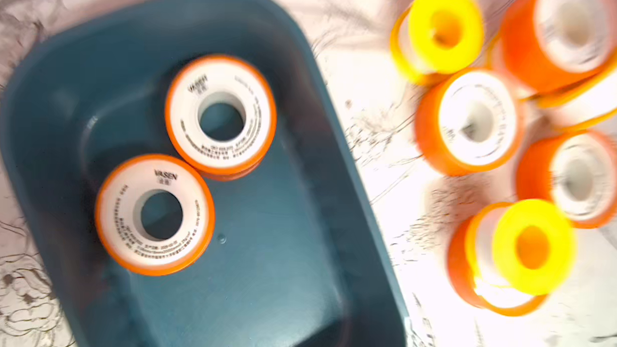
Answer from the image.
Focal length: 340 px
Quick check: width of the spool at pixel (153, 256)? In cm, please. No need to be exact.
7 cm, roughly.

